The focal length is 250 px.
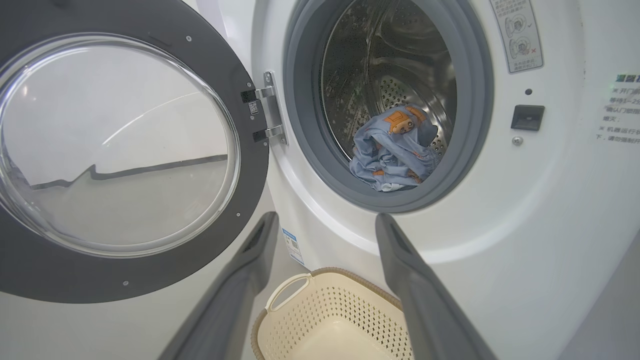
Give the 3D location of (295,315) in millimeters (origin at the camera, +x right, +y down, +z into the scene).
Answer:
(-50, 253, 531)

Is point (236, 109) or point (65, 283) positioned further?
point (236, 109)

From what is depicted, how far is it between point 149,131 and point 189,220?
17.0cm

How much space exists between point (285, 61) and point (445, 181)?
32.6 cm

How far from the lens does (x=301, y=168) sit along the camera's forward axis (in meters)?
0.531

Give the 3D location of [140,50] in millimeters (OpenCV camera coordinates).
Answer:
(-270, -227, 360)

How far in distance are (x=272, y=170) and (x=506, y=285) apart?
49.2 cm

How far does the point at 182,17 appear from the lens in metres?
0.373

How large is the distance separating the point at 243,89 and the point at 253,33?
9.5cm

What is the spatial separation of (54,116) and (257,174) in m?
0.316

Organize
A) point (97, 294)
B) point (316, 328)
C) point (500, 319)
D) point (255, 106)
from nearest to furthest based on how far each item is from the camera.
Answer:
point (500, 319)
point (97, 294)
point (255, 106)
point (316, 328)

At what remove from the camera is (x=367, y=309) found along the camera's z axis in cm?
51.5

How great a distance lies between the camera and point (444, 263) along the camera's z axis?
0.335 meters

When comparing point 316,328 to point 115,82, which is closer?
point 115,82

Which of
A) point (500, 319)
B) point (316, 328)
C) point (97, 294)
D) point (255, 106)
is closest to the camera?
point (500, 319)

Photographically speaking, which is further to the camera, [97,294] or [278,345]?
[278,345]

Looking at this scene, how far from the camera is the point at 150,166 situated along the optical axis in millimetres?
417

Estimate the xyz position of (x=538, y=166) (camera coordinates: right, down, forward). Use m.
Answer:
(0.206, -0.032, 0.221)

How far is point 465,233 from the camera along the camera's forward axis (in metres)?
0.309

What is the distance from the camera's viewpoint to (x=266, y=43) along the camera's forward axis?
43.3 cm

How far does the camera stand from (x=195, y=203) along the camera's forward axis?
1.555ft

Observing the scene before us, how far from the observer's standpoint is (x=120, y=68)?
353 mm

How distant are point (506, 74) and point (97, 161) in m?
0.540
